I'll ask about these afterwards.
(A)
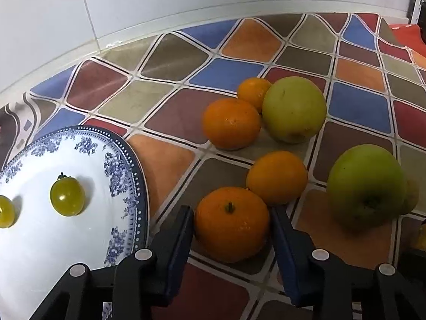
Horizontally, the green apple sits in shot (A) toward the right.
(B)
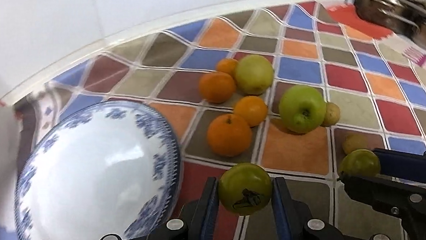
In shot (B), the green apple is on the right.
